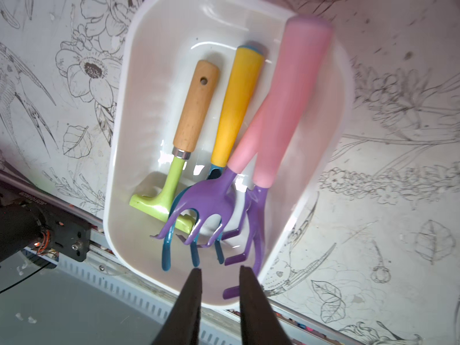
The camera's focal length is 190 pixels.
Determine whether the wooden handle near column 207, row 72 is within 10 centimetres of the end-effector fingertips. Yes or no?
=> No
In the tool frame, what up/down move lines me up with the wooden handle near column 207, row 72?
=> 8.2 centimetres up
